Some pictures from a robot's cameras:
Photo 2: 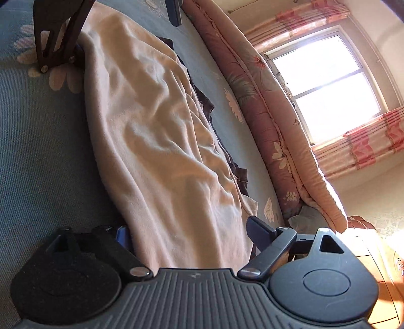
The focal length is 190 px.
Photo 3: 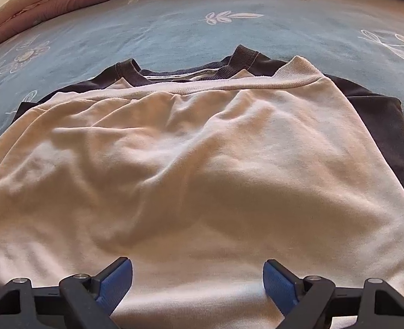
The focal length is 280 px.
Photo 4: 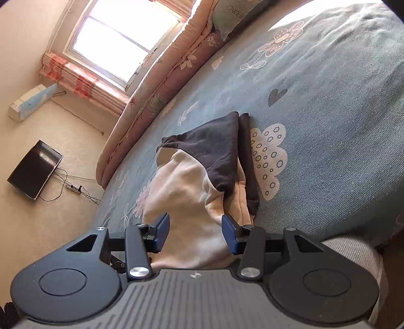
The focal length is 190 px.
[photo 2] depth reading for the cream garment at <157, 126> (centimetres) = 20.3
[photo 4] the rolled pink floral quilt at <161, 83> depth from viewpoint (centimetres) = 104.4
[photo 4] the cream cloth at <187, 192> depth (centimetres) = 25.3
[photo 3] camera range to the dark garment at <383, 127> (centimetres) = 22.3
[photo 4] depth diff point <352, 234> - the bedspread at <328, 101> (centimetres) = -6.3
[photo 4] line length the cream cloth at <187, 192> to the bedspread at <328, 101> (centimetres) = 22.2
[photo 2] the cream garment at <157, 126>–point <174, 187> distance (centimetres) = 7.0
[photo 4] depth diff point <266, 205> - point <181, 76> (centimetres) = -77.3
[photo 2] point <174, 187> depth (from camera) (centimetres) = 19.5
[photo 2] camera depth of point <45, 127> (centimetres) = 10.2
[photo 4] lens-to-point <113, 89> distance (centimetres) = 244.7
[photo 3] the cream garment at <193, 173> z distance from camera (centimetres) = 19.5
